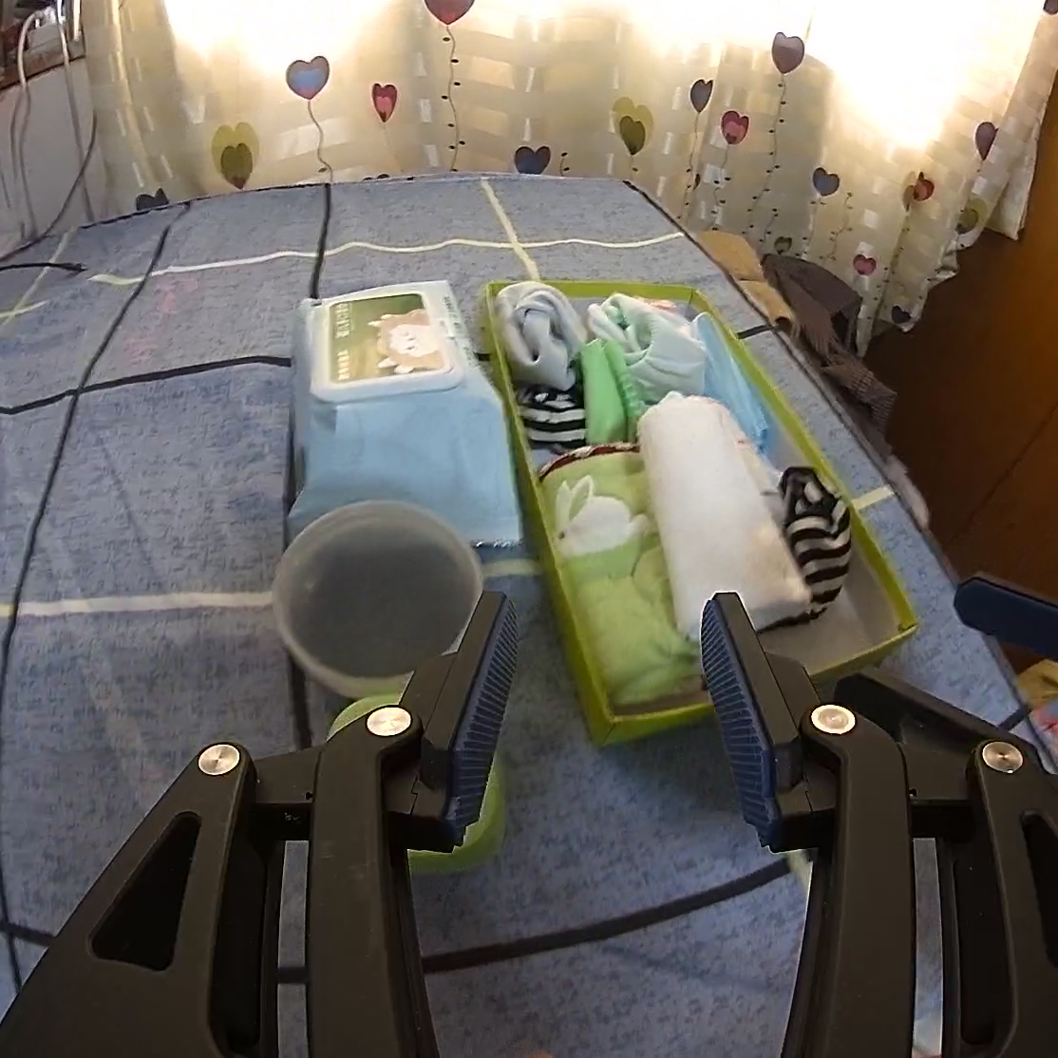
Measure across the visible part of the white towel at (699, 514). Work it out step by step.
Real size ≈ 4.3 cm
Edge pixels: (657, 524), (764, 501)
Size in the image = √((764 − 657)² + (524 − 501)²) = 109 px
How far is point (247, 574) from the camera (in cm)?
22.0
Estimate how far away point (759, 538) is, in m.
0.209
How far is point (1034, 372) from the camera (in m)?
0.760
